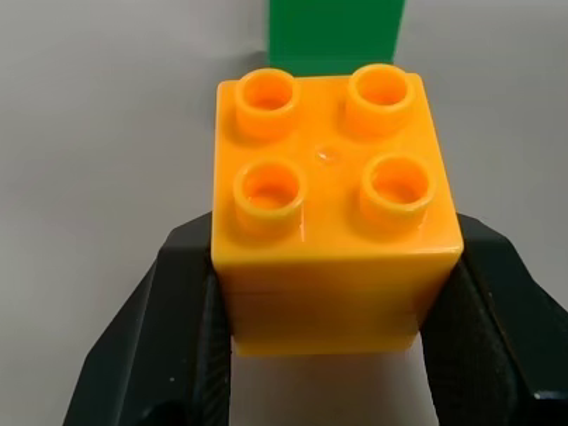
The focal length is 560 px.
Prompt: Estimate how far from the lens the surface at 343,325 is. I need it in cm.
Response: 9.1 centimeters

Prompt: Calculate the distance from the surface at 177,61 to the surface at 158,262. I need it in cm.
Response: 9.5 centimeters

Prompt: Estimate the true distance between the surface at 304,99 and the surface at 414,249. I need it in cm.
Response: 3.1 centimeters

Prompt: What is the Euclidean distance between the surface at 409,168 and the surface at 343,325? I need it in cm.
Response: 3.0 centimeters

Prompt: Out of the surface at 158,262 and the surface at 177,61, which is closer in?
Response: The surface at 158,262

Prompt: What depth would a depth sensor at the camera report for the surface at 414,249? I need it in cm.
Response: 7.3 centimeters

